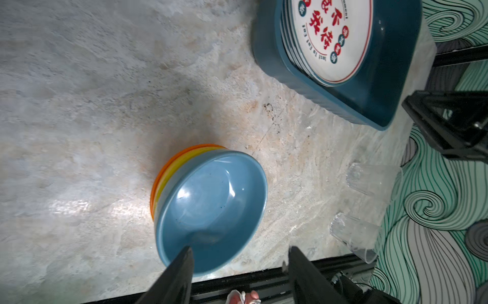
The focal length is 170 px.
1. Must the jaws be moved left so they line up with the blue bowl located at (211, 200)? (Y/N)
Y
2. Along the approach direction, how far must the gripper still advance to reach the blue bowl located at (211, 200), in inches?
~3.7 inches
